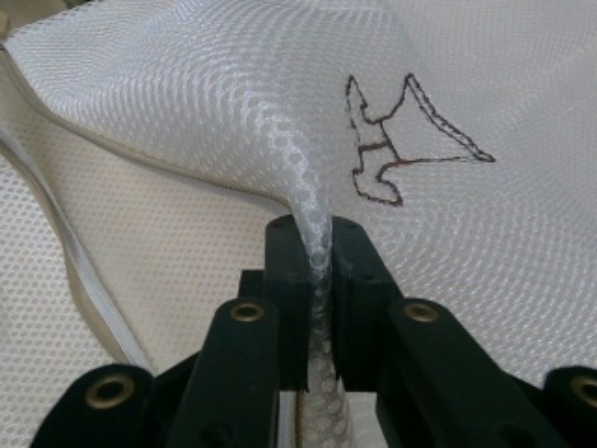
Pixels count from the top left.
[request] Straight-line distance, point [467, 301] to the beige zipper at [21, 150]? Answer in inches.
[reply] 8.7 in
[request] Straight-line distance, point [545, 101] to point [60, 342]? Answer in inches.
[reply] 11.7 in
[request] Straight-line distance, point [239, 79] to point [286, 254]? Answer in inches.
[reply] 2.1 in
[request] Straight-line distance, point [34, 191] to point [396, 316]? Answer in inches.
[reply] 7.6 in
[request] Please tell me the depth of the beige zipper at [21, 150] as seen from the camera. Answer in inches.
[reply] 7.5 in
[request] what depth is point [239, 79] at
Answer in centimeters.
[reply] 11.1 cm
